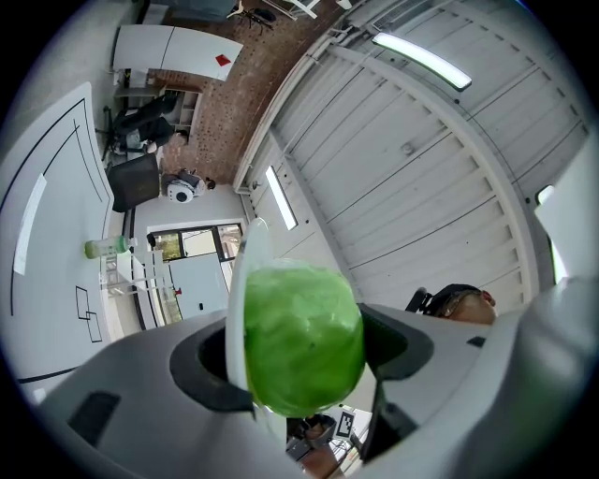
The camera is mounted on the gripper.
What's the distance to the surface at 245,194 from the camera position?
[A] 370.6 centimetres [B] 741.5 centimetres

A

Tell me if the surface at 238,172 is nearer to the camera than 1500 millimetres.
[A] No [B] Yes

A

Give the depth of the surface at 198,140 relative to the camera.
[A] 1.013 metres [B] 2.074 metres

B

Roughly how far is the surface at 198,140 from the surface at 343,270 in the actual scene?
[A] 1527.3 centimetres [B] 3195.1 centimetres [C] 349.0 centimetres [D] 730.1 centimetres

C

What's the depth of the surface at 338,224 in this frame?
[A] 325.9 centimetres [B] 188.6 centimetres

B

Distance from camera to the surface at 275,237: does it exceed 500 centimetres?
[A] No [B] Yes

A

